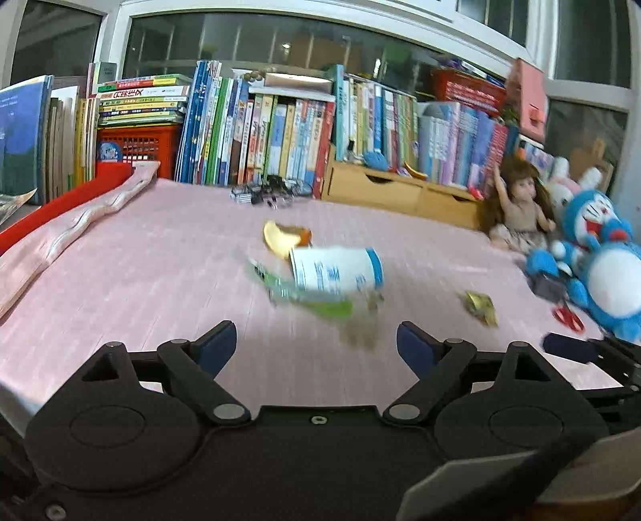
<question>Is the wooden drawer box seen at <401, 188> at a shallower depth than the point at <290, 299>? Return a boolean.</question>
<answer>False</answer>
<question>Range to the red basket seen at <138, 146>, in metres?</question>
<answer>0.584 m.</answer>
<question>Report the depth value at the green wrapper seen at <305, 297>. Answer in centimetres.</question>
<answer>33.1 cm.</answer>
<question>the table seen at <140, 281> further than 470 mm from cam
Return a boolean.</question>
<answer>False</answer>
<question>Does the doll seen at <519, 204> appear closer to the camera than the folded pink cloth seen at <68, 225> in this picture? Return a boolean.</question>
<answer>False</answer>
